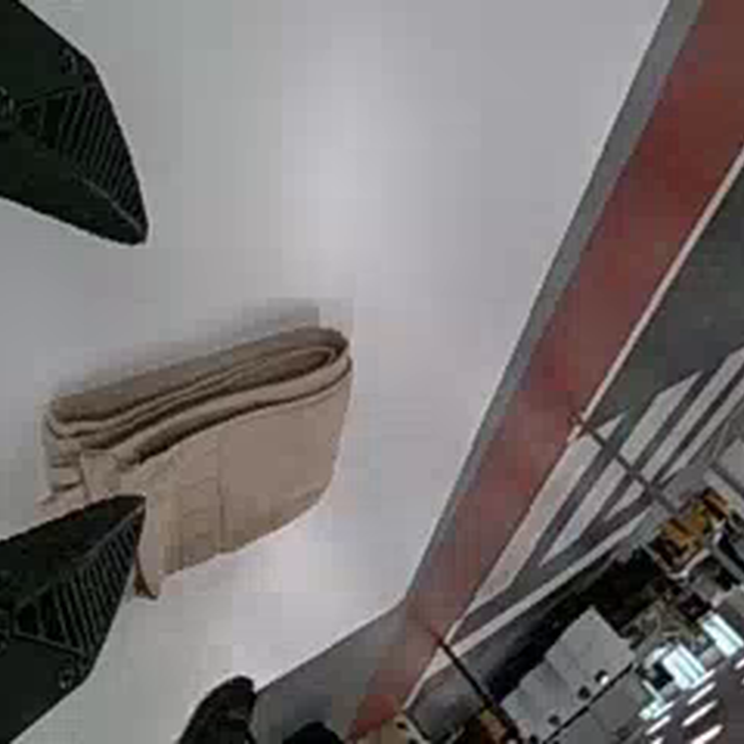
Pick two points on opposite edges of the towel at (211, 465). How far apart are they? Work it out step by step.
True size ≈ 20.7 cm
Edges: (38, 509), (339, 434)
Apparent size = √((339 − 38)² + (509 − 434)²) = 310 px
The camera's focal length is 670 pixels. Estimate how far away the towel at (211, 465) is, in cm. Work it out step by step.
Distance = focal length × true size ÷ apparent size = 670 × 20.7 ÷ 310 = 44.7 cm
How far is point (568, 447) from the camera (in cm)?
393.9
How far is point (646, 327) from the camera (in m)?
3.43
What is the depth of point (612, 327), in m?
3.16
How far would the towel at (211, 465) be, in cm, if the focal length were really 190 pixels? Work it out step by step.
Distance = focal length × true size ÷ apparent size = 190 × 20.7 ÷ 310 = 12.7 cm
